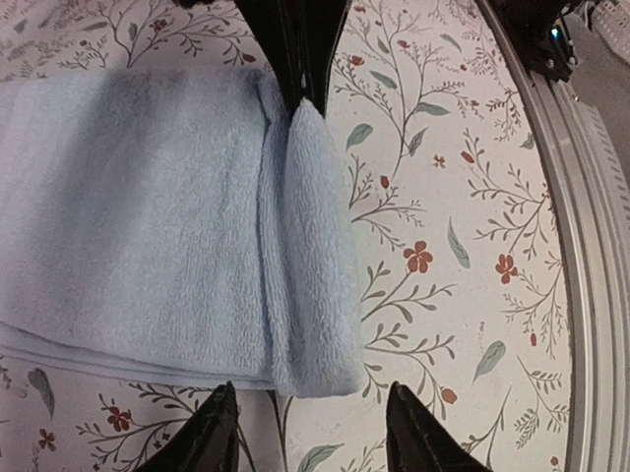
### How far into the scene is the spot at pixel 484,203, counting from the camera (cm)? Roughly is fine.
20

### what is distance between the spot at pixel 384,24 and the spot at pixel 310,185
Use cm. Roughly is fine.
21

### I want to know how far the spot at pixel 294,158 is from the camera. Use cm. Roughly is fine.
15

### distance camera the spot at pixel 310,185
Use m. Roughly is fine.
0.14

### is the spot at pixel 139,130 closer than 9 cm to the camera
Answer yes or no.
No.

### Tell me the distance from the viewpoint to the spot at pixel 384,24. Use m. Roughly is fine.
0.26

